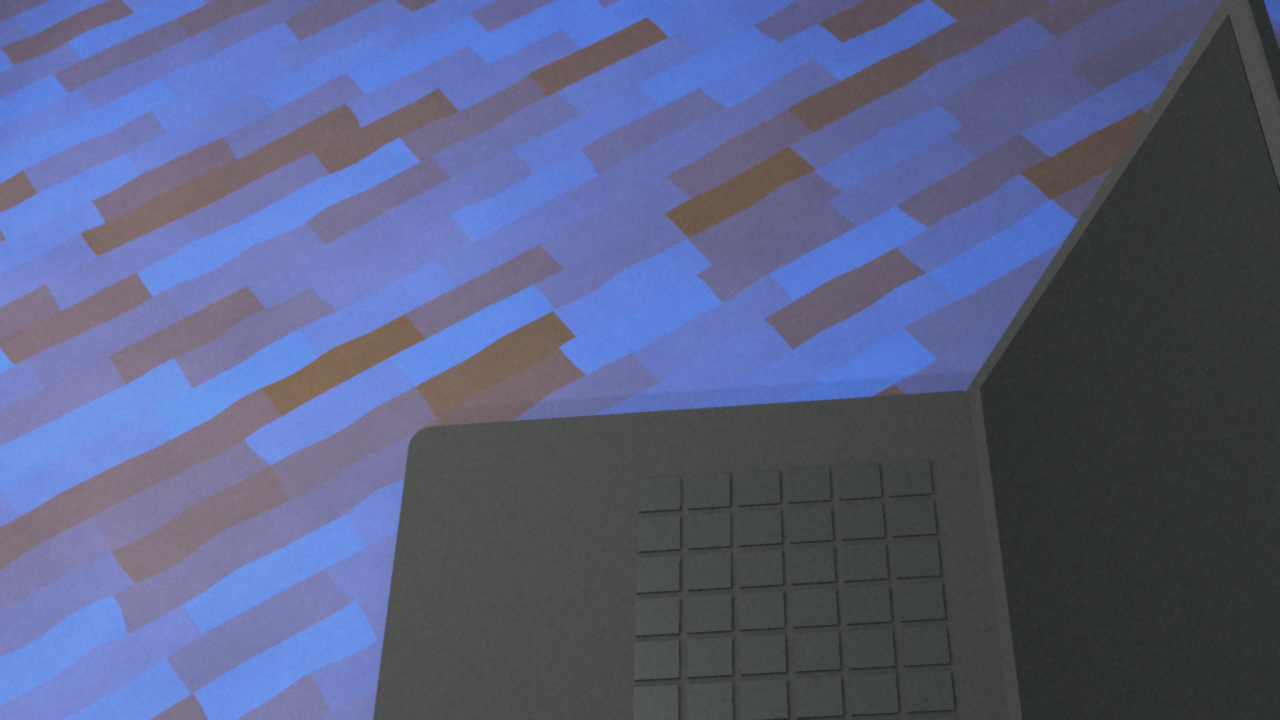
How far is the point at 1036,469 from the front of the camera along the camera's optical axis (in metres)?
0.704

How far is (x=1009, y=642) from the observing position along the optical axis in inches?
27.34

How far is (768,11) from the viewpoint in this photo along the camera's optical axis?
0.981 m

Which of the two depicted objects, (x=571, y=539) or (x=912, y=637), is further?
(x=571, y=539)

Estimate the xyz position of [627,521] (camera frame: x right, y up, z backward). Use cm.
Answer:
(-0.5, -6.1, -76.0)

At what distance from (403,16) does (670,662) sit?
17.10 inches

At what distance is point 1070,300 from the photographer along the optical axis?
0.708 meters

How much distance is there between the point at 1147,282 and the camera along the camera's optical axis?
2.139 feet

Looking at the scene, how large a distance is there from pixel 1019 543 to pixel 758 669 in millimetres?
102

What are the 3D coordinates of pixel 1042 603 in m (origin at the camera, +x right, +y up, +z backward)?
(0.136, -0.082, -0.675)

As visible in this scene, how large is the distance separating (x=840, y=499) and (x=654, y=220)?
0.191m

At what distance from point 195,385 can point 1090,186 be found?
395 mm

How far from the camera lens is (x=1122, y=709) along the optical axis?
1.982ft

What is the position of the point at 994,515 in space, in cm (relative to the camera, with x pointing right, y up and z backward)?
(13.0, -5.7, -73.2)

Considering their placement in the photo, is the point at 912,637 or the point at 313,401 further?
the point at 313,401

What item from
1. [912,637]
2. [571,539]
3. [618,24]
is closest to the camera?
[912,637]

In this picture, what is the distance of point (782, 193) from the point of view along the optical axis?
0.891 meters

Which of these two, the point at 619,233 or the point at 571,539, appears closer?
the point at 571,539

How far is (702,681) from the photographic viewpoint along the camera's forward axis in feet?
2.318

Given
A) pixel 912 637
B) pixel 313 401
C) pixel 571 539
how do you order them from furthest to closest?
pixel 313 401 > pixel 571 539 > pixel 912 637

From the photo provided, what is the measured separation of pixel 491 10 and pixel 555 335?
0.235 m

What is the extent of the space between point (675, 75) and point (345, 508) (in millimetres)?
285

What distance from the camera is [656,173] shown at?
91.0 cm
